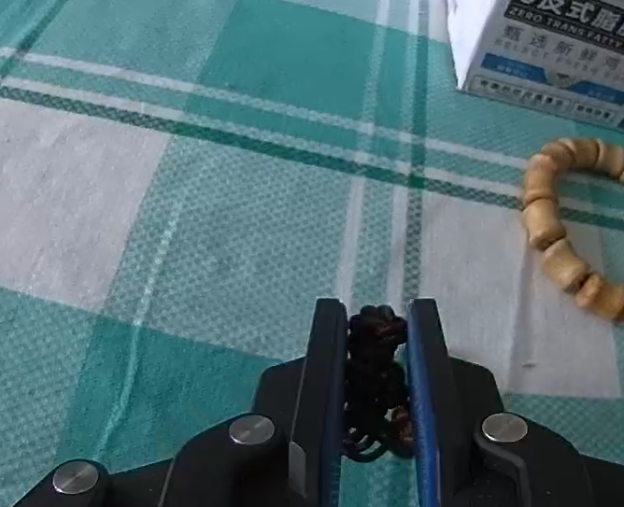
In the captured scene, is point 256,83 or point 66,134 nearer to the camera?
point 66,134

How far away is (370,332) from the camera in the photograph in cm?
11.6

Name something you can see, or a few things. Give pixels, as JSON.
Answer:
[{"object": "light wooden bead bracelet", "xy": [605, 230]}, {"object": "dark knotted cord", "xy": [376, 374]}]

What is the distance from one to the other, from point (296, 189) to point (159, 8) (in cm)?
11.6

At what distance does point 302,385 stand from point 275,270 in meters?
0.095

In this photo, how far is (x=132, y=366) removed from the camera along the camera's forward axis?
0.155 metres

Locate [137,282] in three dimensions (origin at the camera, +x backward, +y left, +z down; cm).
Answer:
(-16.9, 5.3, 1.0)

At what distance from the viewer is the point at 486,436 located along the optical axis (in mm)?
72

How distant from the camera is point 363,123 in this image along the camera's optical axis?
0.222 m

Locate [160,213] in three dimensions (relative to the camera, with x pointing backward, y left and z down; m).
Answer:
(-0.184, 0.050, -0.012)

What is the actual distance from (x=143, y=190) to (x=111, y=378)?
6.6 centimetres

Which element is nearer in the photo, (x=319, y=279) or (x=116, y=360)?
(x=116, y=360)

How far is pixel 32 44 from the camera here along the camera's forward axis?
214mm

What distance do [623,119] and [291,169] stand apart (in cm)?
16.7

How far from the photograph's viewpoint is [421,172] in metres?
0.214

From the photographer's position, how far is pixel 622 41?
0.206m

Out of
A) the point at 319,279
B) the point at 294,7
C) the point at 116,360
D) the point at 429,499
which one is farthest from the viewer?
the point at 294,7

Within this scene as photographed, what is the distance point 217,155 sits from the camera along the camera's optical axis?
0.201m
